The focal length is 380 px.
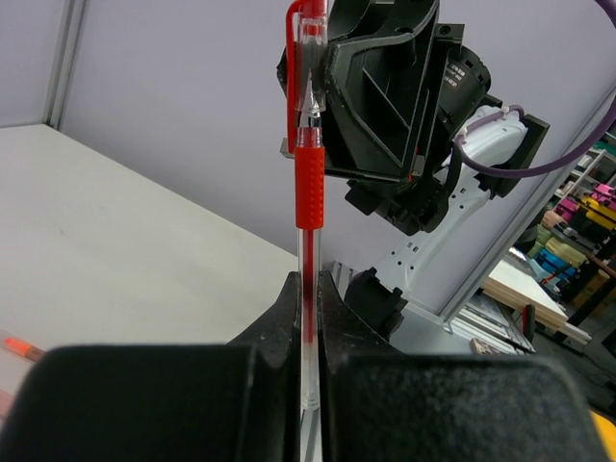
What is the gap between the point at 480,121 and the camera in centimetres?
43.5

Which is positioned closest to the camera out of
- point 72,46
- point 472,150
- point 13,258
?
point 472,150

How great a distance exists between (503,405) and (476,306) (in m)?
1.141

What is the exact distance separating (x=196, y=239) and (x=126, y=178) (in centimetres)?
22.0

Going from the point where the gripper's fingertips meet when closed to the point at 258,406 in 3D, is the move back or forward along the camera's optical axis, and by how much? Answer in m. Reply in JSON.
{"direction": "back", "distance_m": 0.108}

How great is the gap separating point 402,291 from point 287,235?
0.416 meters

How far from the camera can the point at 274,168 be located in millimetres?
840

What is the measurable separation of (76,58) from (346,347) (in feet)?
3.214

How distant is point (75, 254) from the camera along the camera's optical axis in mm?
524

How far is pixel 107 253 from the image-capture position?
557 mm

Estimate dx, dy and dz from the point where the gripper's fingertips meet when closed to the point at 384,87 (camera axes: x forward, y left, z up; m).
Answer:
(0.039, -0.037, 0.091)

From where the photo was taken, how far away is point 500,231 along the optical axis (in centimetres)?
81.8

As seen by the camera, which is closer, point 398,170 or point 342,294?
point 398,170

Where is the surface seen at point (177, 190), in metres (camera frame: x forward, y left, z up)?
(0.888, 0.321, 0.101)

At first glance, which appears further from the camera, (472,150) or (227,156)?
(227,156)

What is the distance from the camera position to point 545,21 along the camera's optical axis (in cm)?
66.2

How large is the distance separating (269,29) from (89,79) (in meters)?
0.419

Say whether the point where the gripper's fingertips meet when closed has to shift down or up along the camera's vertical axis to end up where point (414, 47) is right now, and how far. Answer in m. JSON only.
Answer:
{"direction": "up", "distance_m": 0.110}

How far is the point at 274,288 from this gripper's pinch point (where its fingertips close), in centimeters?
55.3

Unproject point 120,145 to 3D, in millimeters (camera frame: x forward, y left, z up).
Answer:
(866, 446, 201)

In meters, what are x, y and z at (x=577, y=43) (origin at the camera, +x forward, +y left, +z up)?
(0.668, -0.471, 0.338)

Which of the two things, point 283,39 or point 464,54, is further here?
point 283,39

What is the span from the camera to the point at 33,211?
1.836 ft

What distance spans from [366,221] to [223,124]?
381mm

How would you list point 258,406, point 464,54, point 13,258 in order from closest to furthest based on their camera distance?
point 258,406 < point 464,54 < point 13,258

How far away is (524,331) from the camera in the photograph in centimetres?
105.4

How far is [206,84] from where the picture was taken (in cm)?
79.2
